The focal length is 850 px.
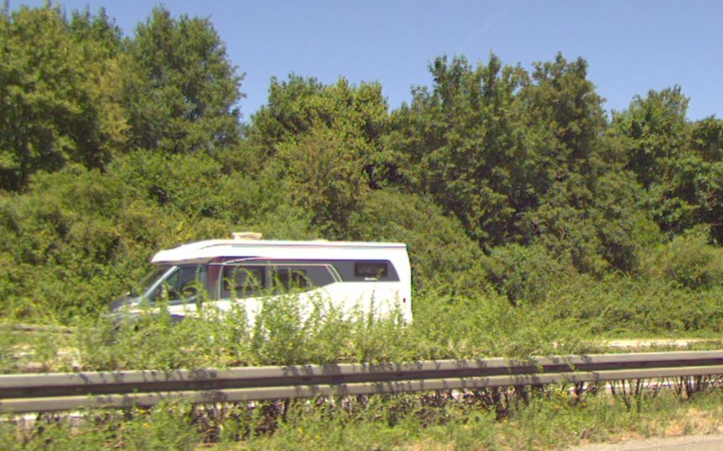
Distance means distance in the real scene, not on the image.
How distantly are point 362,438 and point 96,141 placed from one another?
30.5 meters

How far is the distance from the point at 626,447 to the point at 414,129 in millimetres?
34425

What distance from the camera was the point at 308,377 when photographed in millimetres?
7934

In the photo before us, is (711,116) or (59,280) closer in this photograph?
(59,280)

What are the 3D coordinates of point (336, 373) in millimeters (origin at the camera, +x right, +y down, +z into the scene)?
(-226, 1362, 8128)

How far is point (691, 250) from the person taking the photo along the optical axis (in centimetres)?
4187

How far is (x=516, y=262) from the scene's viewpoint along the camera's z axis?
36.5 metres

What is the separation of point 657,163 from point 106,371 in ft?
160

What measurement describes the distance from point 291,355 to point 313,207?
27145 millimetres

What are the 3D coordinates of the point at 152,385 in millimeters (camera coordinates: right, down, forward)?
(-1774, 1316, 7360)

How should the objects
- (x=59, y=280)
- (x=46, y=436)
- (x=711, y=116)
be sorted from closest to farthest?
(x=46, y=436), (x=59, y=280), (x=711, y=116)

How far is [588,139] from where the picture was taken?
48.6 m

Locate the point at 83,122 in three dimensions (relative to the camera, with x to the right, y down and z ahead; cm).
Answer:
(-1099, -391, 3523)

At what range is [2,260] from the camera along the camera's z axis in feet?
93.1

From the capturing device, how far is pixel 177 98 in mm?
37961

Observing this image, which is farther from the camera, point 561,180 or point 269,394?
point 561,180

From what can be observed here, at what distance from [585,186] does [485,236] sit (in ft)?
26.8

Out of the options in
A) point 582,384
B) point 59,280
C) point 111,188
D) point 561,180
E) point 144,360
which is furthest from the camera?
point 561,180

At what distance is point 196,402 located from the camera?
307 inches

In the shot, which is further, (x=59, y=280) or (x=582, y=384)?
(x=59, y=280)

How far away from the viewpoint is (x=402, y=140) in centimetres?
4143

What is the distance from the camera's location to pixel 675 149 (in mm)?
53133

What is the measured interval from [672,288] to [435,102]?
14.8 meters
